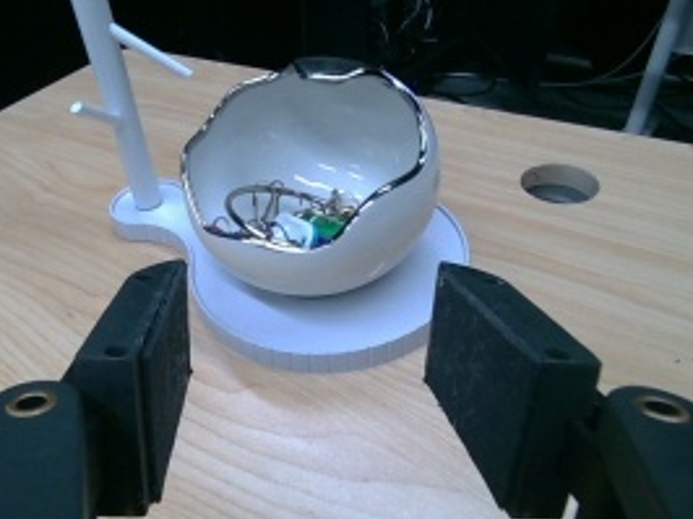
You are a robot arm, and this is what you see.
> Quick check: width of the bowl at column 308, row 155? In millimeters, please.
Close to 126 millimeters.
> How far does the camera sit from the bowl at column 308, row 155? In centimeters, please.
Roughly 35.7 centimeters from the viewpoint.
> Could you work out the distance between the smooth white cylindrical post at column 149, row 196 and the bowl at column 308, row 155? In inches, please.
About 4.8 inches, straight-line.
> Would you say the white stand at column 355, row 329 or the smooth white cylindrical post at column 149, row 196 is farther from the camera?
The smooth white cylindrical post is the more distant one.
